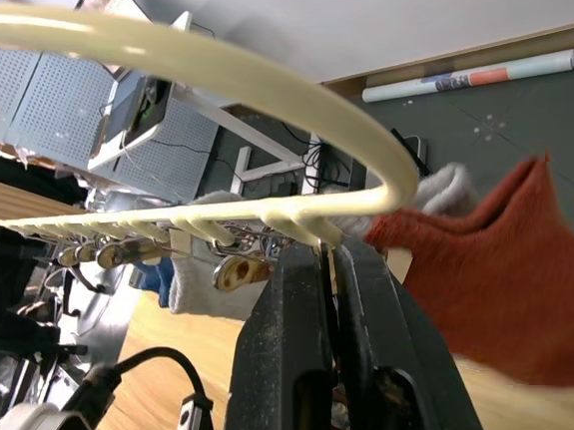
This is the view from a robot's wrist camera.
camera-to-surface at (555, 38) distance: 36.4in
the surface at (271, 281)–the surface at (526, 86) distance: 46.6in
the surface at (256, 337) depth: 2.6in
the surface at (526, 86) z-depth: 39.7in
